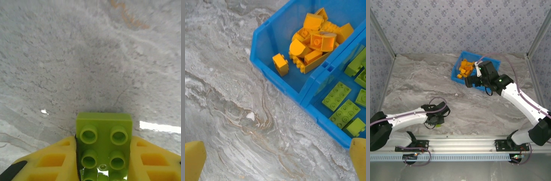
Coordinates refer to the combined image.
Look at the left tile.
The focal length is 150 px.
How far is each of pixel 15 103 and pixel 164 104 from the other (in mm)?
99

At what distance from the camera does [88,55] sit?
9.1 cm

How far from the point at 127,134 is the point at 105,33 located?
0.059 metres

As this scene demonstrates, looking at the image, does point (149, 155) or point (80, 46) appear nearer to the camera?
point (149, 155)

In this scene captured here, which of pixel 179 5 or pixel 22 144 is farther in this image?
pixel 22 144

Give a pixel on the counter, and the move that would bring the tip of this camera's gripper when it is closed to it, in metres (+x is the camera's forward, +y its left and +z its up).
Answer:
(91, 56), offset (-0.001, 0.007, 0.056)

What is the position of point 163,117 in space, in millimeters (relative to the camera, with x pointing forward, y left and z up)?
(97, -50, -18)

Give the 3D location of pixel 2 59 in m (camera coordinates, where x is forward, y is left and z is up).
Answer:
(0.094, 0.054, 0.019)

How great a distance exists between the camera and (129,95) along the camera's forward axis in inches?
3.75

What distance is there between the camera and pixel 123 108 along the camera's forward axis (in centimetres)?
9.7

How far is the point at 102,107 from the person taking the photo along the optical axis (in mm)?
98

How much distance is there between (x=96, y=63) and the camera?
92 mm

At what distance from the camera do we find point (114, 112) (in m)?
0.089

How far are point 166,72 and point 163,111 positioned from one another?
0.086 ft

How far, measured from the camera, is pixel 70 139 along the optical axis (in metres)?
0.086

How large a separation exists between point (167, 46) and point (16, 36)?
0.091 metres

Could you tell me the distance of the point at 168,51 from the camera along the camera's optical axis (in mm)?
88
